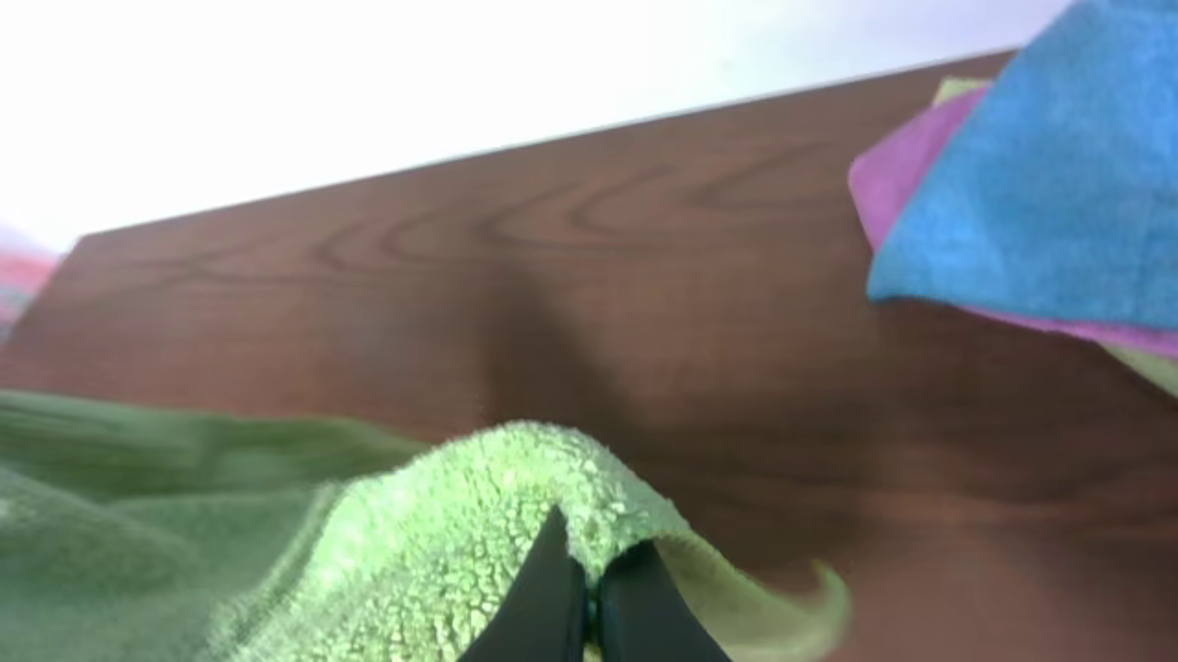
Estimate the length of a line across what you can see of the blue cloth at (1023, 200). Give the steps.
Real span ≈ 13.6 cm
Edges: (1023, 50), (1023, 313)
Span in pixels = 313 - 50 = 263 px
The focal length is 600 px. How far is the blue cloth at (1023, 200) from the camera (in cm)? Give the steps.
Distance from the camera = focal length × real span / span in pixels = 600 × 13.6 / 263 = 31.0 cm
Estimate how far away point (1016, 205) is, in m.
0.305
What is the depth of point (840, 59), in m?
0.481
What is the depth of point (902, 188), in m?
0.357
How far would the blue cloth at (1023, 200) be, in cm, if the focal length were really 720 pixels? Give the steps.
Distance from the camera = focal length × real span / span in pixels = 720 × 13.6 / 263 = 37.2 cm
